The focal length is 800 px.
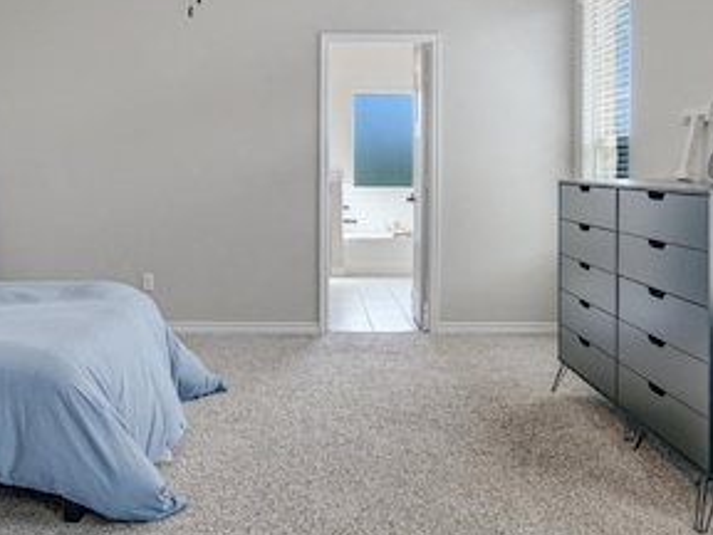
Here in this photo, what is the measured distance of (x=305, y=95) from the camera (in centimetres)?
540

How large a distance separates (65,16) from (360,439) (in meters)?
3.60

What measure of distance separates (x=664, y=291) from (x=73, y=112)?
13.2 feet

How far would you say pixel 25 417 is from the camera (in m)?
2.63

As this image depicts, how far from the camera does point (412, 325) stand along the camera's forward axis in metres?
5.92

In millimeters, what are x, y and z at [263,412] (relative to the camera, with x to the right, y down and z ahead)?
(-445, 669, 3916)

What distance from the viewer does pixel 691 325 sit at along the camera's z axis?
282cm

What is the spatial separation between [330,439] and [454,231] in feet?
7.70

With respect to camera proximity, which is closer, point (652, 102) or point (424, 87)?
point (652, 102)

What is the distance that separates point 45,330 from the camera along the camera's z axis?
9.51 ft

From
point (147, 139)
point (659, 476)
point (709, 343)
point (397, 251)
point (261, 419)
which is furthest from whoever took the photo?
point (397, 251)

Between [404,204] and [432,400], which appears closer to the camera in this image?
[432,400]

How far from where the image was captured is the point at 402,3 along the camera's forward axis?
5.35m

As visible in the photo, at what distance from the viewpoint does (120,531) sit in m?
2.69

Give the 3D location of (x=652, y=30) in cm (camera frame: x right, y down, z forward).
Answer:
(155, -125, 415)

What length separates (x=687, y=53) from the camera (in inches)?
149

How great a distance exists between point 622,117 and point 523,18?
1.05m

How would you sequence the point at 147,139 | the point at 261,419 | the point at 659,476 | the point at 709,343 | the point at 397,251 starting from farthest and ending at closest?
1. the point at 397,251
2. the point at 147,139
3. the point at 261,419
4. the point at 659,476
5. the point at 709,343

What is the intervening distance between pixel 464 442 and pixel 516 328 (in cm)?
223

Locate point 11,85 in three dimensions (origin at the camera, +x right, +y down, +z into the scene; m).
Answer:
(-2.37, -1.25, 5.32)

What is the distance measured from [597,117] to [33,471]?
4.03 metres

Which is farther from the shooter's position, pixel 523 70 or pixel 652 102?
pixel 523 70

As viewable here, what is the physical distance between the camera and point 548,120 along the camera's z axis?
5.50 m
